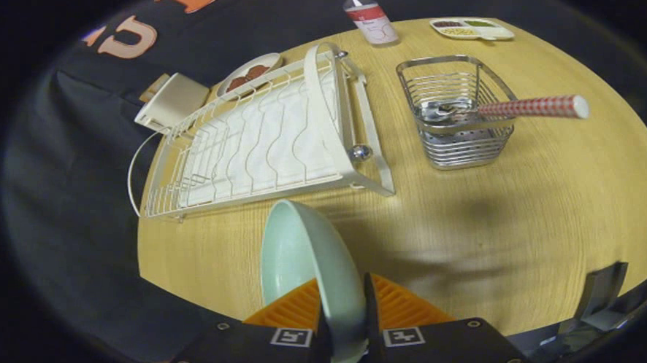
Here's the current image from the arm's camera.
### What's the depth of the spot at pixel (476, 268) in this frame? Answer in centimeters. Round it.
18 centimeters

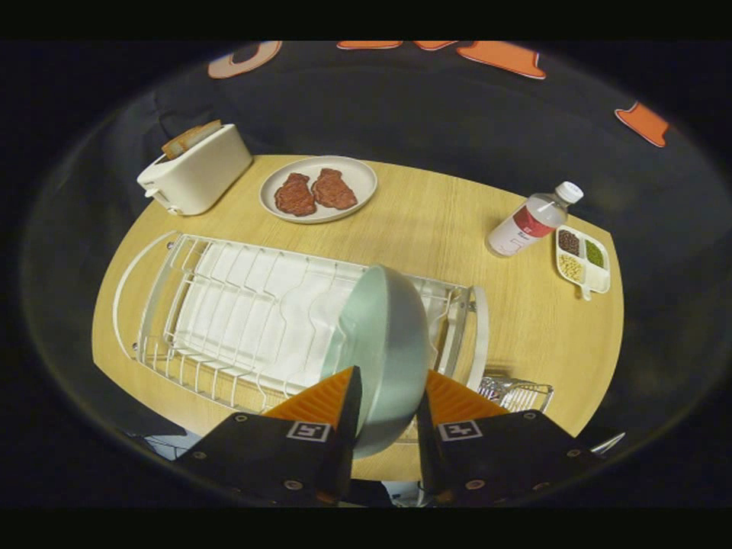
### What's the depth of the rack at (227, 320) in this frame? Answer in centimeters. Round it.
32 centimeters

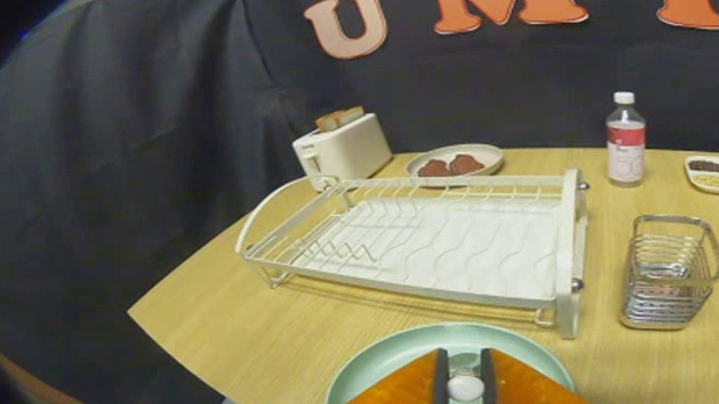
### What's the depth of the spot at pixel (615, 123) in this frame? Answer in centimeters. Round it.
41 centimeters

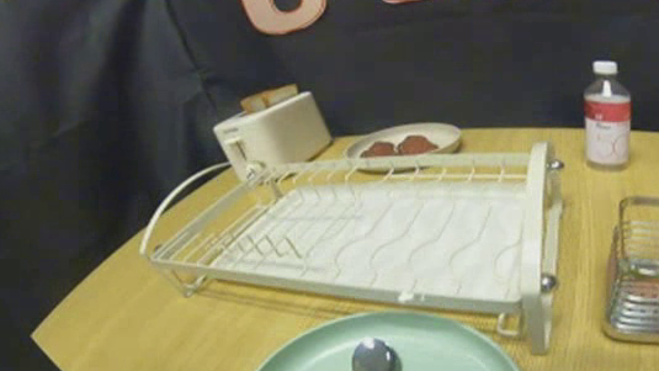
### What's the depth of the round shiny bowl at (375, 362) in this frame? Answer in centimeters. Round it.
24 centimeters

